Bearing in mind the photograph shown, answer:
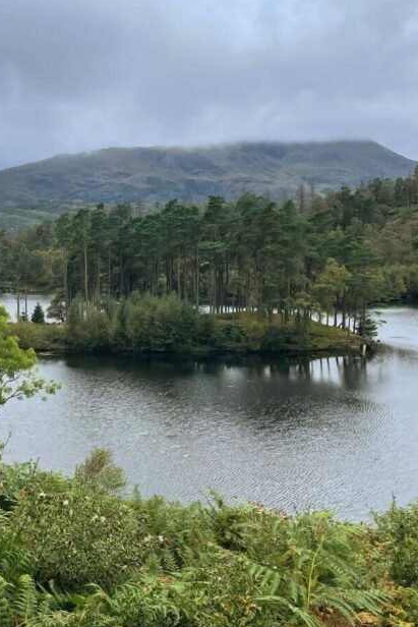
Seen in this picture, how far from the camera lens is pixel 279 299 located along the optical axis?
6021 cm

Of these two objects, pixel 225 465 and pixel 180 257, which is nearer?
pixel 225 465

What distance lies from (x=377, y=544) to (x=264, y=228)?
174 feet

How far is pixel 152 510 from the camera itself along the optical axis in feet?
23.1

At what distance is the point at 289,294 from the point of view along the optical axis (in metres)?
61.0

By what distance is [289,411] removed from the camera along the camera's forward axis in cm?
3584

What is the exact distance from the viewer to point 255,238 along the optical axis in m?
59.8

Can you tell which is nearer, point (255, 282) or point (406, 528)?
point (406, 528)

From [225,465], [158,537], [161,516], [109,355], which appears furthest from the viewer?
[109,355]

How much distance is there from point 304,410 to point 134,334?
23.4 meters

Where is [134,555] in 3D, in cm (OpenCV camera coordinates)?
(-56, 177, 440)

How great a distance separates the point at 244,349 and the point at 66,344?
55.8ft

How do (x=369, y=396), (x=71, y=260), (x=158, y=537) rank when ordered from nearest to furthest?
1. (x=158, y=537)
2. (x=369, y=396)
3. (x=71, y=260)

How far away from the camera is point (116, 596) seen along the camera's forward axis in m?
3.78

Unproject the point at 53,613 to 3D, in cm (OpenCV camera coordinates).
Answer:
(-94, 180, 357)

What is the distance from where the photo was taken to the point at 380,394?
40.9m

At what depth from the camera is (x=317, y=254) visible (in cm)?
6280

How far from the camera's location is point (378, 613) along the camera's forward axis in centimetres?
466

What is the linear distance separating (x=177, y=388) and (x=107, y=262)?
32854mm

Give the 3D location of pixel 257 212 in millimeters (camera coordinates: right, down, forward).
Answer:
(4814, -10182, 58506)

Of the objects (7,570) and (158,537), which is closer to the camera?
(7,570)

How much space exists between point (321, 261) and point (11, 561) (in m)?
65.0

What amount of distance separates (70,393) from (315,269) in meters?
38.3
